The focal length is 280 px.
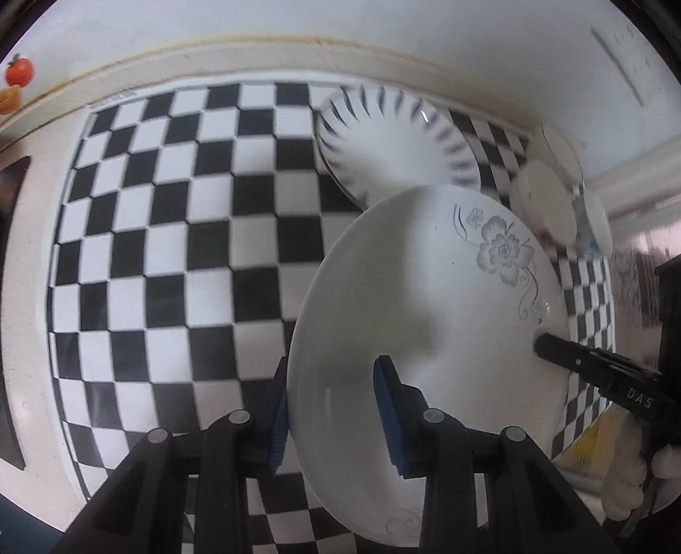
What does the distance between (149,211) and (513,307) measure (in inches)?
11.40

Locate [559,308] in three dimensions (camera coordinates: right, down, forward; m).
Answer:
(0.165, 0.021, 0.160)

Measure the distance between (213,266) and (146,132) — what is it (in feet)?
0.538

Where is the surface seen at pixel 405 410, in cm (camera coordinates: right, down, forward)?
(2.1, 4.3, 8.2)

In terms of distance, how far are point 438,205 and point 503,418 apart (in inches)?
5.98

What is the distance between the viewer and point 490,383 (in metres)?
0.160

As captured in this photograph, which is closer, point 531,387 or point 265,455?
point 265,455

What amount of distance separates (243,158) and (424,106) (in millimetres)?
219

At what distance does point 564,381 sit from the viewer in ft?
0.489

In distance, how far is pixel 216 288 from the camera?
19.3cm

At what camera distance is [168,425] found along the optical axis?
16.2 centimetres

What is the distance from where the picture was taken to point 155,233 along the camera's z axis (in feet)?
0.611

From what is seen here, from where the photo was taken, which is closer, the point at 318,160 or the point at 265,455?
the point at 265,455

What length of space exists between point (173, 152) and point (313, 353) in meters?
0.221

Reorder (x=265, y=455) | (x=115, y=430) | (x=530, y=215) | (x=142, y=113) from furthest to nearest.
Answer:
1. (x=530, y=215)
2. (x=142, y=113)
3. (x=115, y=430)
4. (x=265, y=455)

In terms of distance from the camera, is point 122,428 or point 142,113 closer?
point 122,428

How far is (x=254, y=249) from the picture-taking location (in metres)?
0.207

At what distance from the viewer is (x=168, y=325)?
17.8 centimetres

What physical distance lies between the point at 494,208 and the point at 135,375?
0.282 m

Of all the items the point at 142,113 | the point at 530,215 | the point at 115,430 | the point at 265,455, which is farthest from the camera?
the point at 530,215

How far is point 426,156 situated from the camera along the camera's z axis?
0.269 meters

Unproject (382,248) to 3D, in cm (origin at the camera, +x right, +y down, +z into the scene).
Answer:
(2.0, -1.4, 13.5)

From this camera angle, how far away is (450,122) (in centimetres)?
27.8
